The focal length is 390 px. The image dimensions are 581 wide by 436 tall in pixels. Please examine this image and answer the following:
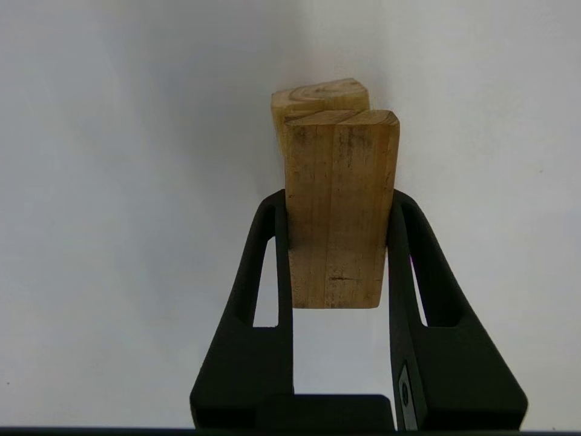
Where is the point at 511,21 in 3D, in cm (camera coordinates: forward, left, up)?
(16.4, -9.4, 8.4)

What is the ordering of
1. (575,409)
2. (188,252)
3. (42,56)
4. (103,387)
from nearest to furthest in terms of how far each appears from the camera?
(42,56) < (188,252) < (103,387) < (575,409)

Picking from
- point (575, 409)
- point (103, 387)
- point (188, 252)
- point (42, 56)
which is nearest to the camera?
point (42, 56)

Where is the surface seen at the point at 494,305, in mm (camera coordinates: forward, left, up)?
(225, -119, -51)

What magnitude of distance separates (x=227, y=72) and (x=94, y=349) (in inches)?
6.53

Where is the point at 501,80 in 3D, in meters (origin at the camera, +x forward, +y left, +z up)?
(0.174, -0.095, 0.062)

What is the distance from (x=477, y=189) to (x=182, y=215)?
0.15 meters

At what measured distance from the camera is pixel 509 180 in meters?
0.19

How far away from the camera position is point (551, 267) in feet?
0.71

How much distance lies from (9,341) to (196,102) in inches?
6.55

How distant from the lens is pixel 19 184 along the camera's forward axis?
17.8 cm

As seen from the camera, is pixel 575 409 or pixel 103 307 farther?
pixel 575 409

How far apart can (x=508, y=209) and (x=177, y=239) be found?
17.0 centimetres

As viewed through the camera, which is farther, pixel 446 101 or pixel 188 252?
pixel 188 252

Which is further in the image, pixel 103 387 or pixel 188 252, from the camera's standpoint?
pixel 103 387

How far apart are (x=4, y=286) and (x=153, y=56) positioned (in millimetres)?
139

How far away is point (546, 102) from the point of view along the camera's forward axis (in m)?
0.18

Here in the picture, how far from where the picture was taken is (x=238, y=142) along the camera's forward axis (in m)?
0.18

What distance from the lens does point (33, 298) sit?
0.662 feet

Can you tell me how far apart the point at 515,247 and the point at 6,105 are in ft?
0.83

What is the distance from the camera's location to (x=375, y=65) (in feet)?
0.55

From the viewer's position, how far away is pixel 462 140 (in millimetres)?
184

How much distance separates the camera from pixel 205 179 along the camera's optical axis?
18.3 centimetres
